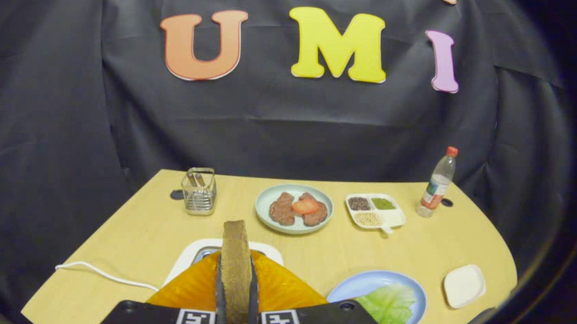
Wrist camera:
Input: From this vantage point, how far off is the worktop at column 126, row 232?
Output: roughly 15.0 inches
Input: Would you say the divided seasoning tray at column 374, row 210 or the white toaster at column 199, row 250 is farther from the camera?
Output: the divided seasoning tray
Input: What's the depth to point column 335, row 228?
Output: roughly 20.5 inches
